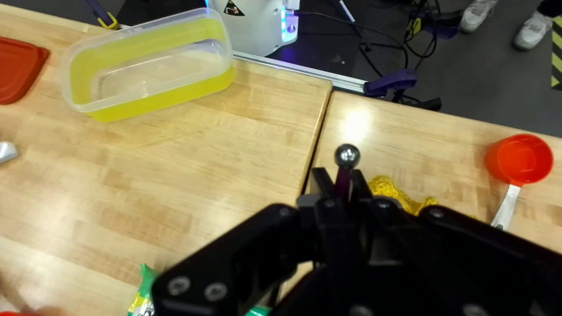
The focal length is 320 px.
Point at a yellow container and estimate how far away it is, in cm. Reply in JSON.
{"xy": [147, 67], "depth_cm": 51.8}
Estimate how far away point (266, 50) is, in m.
0.603
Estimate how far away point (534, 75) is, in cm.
163.8
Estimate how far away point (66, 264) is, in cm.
42.3
